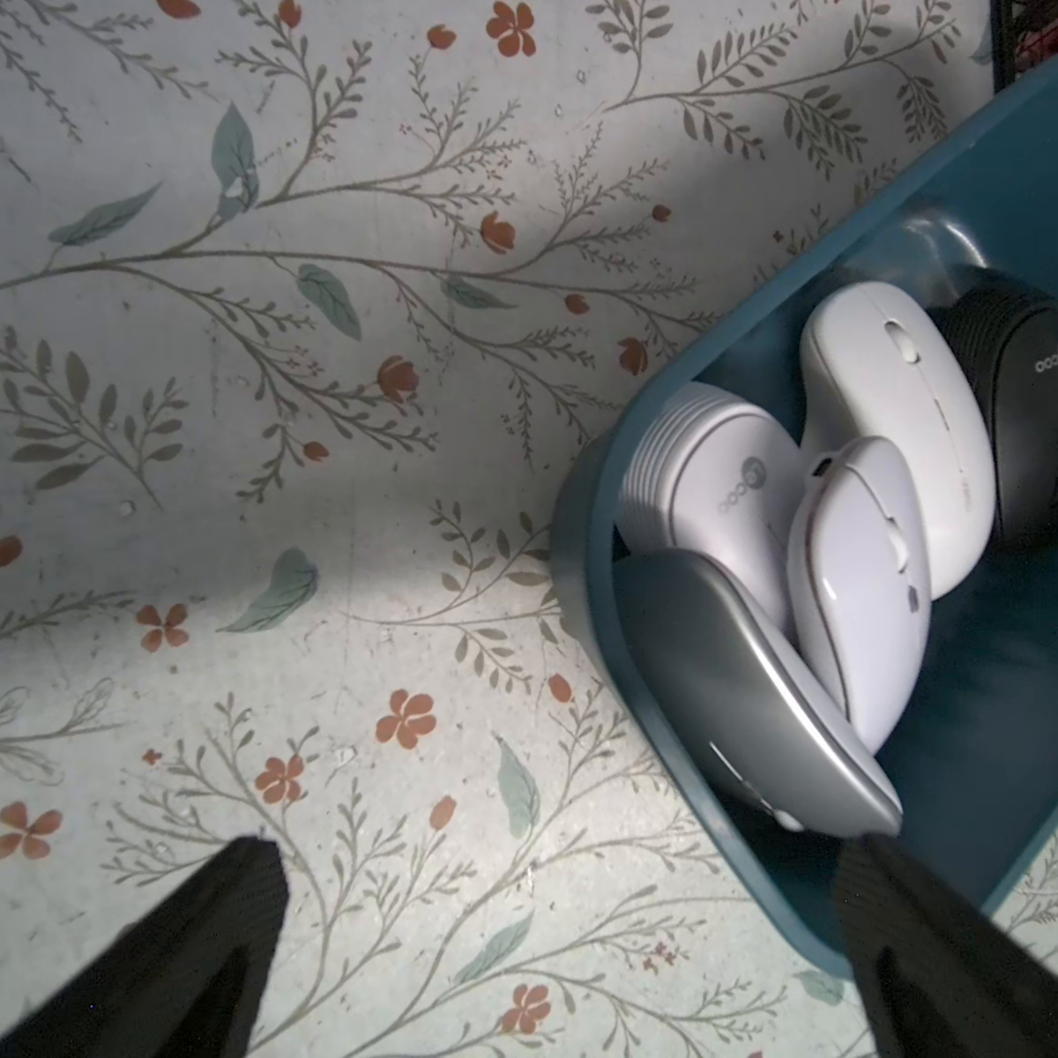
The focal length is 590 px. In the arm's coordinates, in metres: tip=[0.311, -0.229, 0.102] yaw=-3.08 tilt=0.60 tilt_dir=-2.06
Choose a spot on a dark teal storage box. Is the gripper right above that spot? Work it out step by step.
Dark teal storage box: at (1056, 189)
Spot straight below the gripper: (454, 717)
Error right in the picture ≈ 0.205 m
Error up in the picture ≈ 0.165 m
Picture right, in the arm's axes = (cos(yaw), sin(yaw)) = (cos(-3.08), sin(-3.08)) = (-0.998, -0.062)
Picture up, in the arm's axes = (-sin(yaw), cos(yaw)) = (0.062, -0.998)
Move = error right × picture right + error up × picture up = 0.205 × (-0.998, -0.062) + 0.165 × (0.062, -0.998) = (-0.194, -0.177) m
Goal = tip + move = (0.311, -0.229) + (-0.194, -0.177) = (0.117, -0.406) m
Length of the move = √((-0.194)² + (-0.177)²) = 0.263 m
Lined up (within 0.02 m)? 0.263 ≥ 0.02, so no
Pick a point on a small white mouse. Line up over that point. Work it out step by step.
Small white mouse: at (885, 380)
Spot straight below the gripper: (454, 717)
Error right in the picture ≈ 0.134 m
Error up in the picture ≈ 0.098 m
Picture right, in the arm's axes = (cos(yaw), sin(yaw)) = (cos(-3.08), sin(-3.08)) = (-0.998, -0.062)
Picture up, in the arm's axes = (-sin(yaw), cos(yaw)) = (0.062, -0.998)
Move = error right × picture right + error up × picture up = 0.134 × (-0.998, -0.062) + 0.098 × (0.062, -0.998) = (-0.128, -0.106) m
Goal = tip + move = (0.311, -0.229) + (-0.128, -0.106) = (0.183, -0.335) m
Length of the move = √((-0.128)² + (-0.106)²) = 0.166 m
Lined up before moving (within 0.02 m)? 0.166 ≥ 0.02, so no
